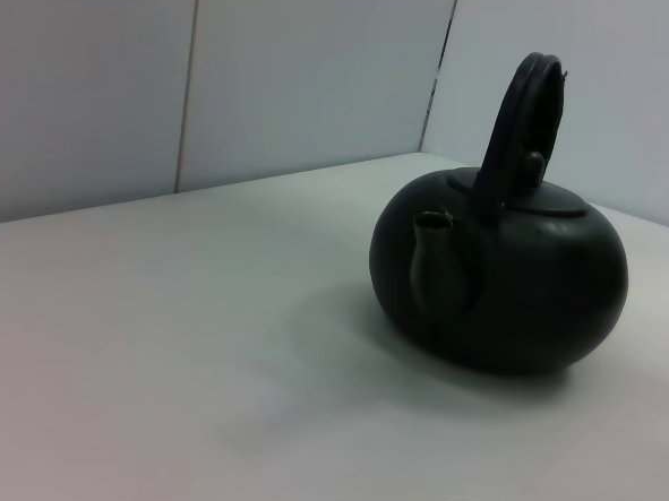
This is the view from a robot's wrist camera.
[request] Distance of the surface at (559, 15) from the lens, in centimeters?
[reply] 74.7 cm
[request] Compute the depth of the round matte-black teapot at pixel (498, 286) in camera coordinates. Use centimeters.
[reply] 32.4 cm
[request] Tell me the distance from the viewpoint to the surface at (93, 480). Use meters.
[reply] 0.239 m
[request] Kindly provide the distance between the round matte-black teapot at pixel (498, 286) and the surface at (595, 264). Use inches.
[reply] 2.1 in
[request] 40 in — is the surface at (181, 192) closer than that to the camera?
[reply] yes
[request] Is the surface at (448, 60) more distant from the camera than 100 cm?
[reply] no
